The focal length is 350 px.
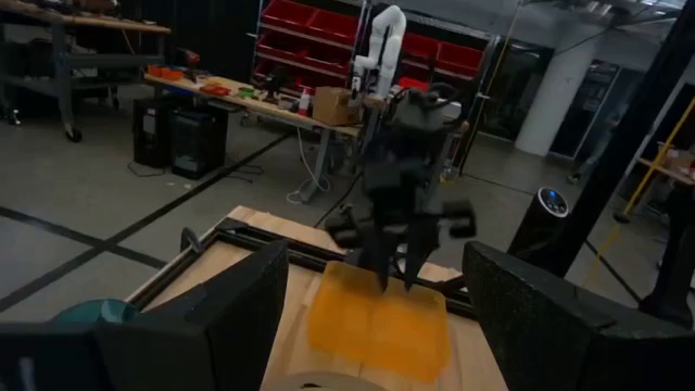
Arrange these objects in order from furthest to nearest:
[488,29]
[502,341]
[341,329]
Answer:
[488,29]
[341,329]
[502,341]

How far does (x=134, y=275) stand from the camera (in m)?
1.880

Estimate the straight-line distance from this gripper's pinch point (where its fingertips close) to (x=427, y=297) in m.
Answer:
0.670

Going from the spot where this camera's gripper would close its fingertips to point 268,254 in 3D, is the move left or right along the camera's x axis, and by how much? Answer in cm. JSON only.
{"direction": "left", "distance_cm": 3.2}

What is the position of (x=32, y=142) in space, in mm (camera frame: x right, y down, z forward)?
(-2707, -478, 2964)

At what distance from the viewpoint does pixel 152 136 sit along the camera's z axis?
3006 millimetres

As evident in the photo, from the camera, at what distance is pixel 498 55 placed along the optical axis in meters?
4.986

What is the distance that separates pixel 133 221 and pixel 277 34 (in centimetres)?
322.9

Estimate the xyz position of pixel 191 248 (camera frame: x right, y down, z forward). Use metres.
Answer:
(-0.342, 0.107, 0.758)

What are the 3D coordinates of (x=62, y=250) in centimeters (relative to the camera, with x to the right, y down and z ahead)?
(-159.4, 28.5, 192.9)

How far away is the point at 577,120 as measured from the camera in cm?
545.5

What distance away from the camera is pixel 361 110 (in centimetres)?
297.6

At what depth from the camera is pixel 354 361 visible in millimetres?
610

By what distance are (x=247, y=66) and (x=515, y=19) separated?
3732mm

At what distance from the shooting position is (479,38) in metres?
4.729

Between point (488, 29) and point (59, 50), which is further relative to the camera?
point (488, 29)

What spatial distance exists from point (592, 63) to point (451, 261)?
4378 millimetres

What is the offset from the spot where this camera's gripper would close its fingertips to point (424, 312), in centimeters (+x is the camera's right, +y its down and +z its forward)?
(14.3, 21.5, 61.5)

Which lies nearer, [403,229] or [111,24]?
[403,229]

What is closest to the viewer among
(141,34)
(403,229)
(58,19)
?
(403,229)

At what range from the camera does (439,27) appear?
186.93 inches

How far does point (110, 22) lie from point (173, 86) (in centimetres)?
98.5

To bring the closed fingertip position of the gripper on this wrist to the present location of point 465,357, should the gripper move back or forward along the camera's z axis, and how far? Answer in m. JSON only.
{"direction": "forward", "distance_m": 0.572}

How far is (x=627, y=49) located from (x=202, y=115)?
18.791 ft

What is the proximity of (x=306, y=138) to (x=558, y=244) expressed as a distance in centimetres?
418.6

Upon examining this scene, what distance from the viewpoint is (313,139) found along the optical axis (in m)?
4.682

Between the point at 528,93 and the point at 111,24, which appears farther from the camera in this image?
the point at 528,93
